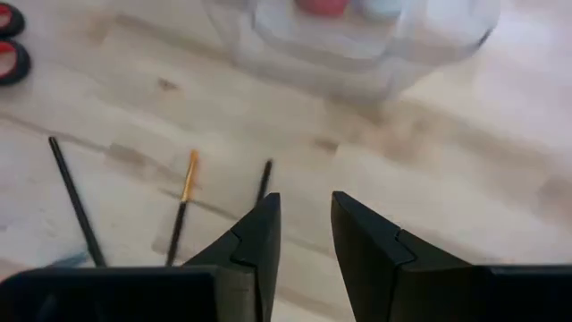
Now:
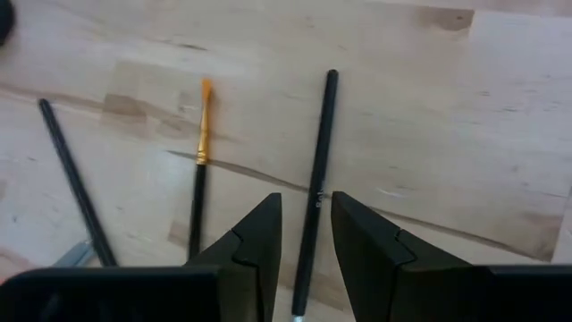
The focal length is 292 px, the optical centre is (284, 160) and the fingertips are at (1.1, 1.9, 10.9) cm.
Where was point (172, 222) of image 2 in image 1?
[157, 237]
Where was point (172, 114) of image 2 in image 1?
[166, 168]
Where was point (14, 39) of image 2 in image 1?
[27, 84]
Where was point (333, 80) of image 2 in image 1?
[271, 166]
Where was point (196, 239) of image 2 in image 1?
[173, 250]
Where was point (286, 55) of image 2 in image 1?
[246, 145]
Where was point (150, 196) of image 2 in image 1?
[141, 218]
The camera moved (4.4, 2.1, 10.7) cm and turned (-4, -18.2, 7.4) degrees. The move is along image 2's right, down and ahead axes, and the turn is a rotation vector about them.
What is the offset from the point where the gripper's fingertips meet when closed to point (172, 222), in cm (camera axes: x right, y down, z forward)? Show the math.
Match in image 1: (157, 237)
Lens distortion: small
Corrected for the turn = (157, 237) rotated by (4, 18.2, -7.4) degrees = (266, 219)
Disparity in x = 266 - 172 = 94 px
Pixels from centre = 266 - 284 = -18 px
Depth = (focal length * move right - pixels from centre * move ahead) / disparity = (292 * 4.4 - (-18) * 10.7) / 94 = (1284.8 - (-192.6)) / 94 = 1477.4 / 94 = 15.7 cm
Right of the camera = (x - centre x) * depth / focal length = (172 - 284) * 15.7 / 292 = -6.0 cm
Down from the camera = (y - centre y) * depth / focal length = (222 - 160) * 15.7 / 292 = 3.3 cm
From the fingertips = (right, down, depth) - fingertips = (-6.0, 3.3, 15.7) - (1.1, 1.9, 10.9) = (-7.1, 1.4, 4.8) cm
Between the fingers? no
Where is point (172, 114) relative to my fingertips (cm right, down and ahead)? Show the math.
Match in image 1: (166, 168)
Lens distortion: small
Corrected for the turn = (166, 168) rotated by (4, 18.2, -7.4) degrees = (265, 156)
Disparity in x = 265 - 172 = 93 px
Pixels from centre = 265 - 284 = -19 px
Depth = (focal length * move right - pixels from centre * move ahead) / disparity = (292 * 4.4 - (-19) * 10.7) / 93 = (1284.8 - (-203.3)) / 93 = 1488.1 / 93 = 16.0 cm
Right of the camera = (x - centre x) * depth / focal length = (172 - 284) * 16.0 / 292 = -6.1 cm
Down from the camera = (y - centre y) * depth / focal length = (114 - 160) * 16.0 / 292 = -2.5 cm
From the fingertips = (right, down, depth) - fingertips = (-6.1, -2.5, 16.0) - (1.1, 1.9, 10.9) = (-7.2, -4.4, 5.1) cm
Between the fingers? no
